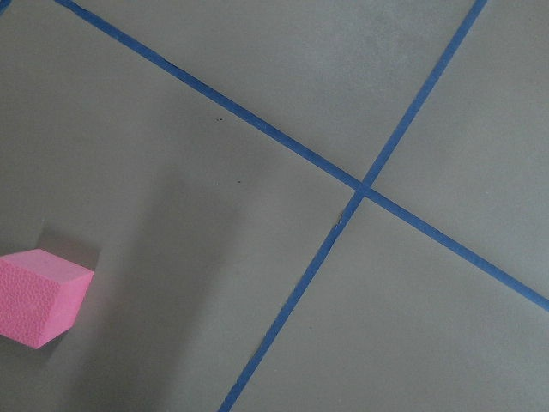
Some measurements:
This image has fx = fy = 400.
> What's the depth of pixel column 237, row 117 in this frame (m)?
0.395 metres
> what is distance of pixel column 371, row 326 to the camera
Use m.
0.401 metres
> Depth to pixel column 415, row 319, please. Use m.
0.402 metres
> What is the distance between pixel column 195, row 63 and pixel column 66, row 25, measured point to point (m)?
0.132 metres
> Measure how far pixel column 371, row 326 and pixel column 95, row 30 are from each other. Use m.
0.404 metres
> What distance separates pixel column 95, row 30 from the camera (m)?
0.391 metres
